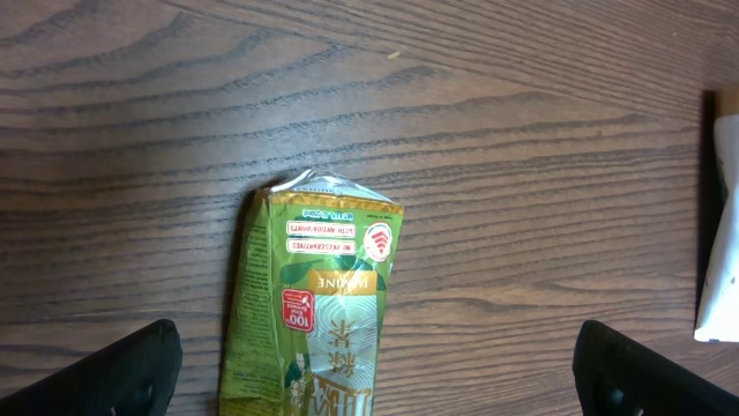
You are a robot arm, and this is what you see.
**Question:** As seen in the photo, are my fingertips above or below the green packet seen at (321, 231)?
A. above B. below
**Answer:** B.

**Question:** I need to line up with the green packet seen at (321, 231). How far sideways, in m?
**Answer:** 0.017 metres left.

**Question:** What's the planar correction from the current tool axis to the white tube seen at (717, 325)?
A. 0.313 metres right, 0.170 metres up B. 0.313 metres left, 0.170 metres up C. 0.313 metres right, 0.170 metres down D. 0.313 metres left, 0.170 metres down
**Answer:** C.

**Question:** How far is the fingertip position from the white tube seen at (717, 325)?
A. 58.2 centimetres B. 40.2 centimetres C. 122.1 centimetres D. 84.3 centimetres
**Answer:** B.

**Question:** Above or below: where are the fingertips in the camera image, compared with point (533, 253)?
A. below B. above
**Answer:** A.

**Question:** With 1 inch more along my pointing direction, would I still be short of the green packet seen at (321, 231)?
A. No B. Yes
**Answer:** B.

